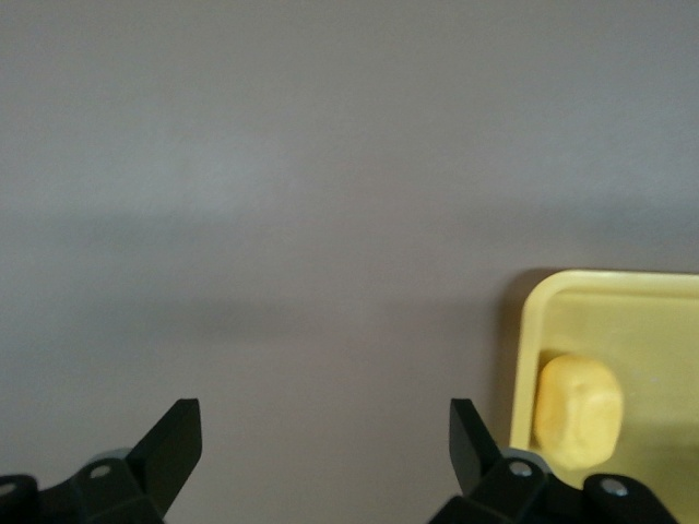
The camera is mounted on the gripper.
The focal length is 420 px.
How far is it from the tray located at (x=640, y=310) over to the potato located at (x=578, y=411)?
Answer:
10.5 cm
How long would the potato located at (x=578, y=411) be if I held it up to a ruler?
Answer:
9.3 cm
